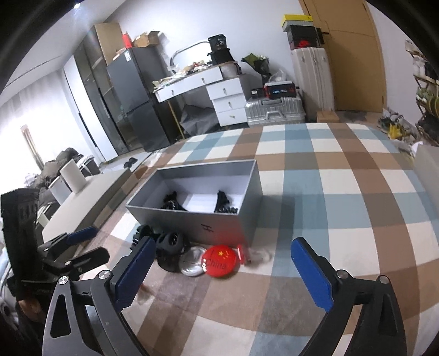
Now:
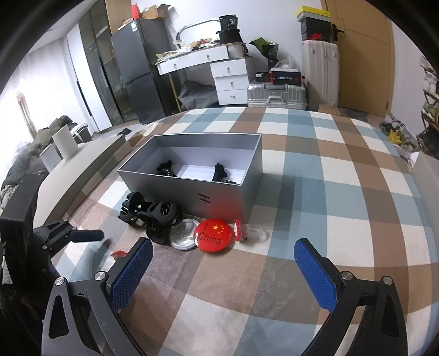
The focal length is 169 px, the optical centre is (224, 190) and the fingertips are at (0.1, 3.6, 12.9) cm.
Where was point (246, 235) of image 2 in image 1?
[250, 258]
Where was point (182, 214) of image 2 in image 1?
[189, 242]
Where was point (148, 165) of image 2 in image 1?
[155, 197]
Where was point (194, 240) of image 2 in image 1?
[202, 266]
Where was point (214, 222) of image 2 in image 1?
[219, 248]
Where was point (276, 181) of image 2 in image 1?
[276, 202]
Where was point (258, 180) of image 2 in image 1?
[258, 203]
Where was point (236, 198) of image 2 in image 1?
[236, 225]
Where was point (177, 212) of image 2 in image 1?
[185, 241]
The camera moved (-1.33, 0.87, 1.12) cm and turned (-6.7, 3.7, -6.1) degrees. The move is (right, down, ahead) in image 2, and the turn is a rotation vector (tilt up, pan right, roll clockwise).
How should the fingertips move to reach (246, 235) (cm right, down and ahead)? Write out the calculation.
In image 1: (250, 258)
Lens distortion: small
Corrected for the turn = (250, 258) rotated by (6.7, -3.7, 6.1) degrees = (232, 237)
Parallax in x = 232 - 246 = -14 px
Pixels from centre = 232 - 224 = 8 px
Depth = (focal length * move right - pixels from centre * move ahead) / parallax = (169 * (-1.33) - 8 * 1.12) / (-14) = (-224.77 - 8.96) / (-14) = -233.73 / (-14) = 16.7 cm
Right of the camera ~ 2.2 cm
Down from the camera ~ 4.6 cm
From the fingertips = (right, down, depth) - fingertips = (2.2, 4.6, 16.7) - (0.1, 3.6, 12.9) = (2.1, 1.0, 3.8) cm
Between the fingers? no
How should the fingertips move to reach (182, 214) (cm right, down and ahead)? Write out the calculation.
In image 1: (189, 242)
Lens distortion: small
Corrected for the turn = (189, 242) rotated by (6.7, -3.7, 6.1) degrees = (174, 217)
Parallax in x = 174 - 182 = -8 px, too small to triangulate
Estimated depth ~ 20.5 cm
Right of the camera ~ -5.3 cm
Down from the camera ~ 3.0 cm
From the fingertips = (right, down, depth) - fingertips = (-5.3, 3.0, 20.5) - (0.1, 3.6, 12.9) = (-5.4, -0.6, 7.6) cm
Between the fingers? no
